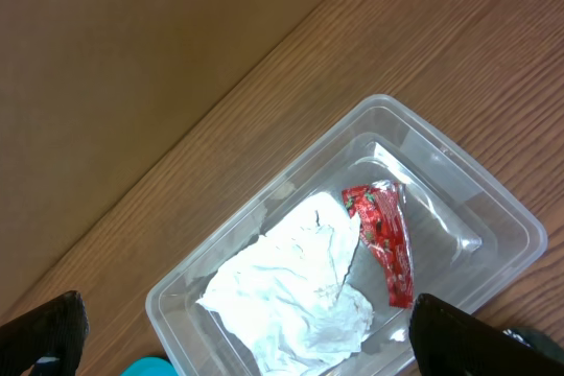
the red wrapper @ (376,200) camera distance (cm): 36.9
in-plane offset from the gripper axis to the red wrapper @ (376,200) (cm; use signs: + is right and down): [+13.9, +9.6]
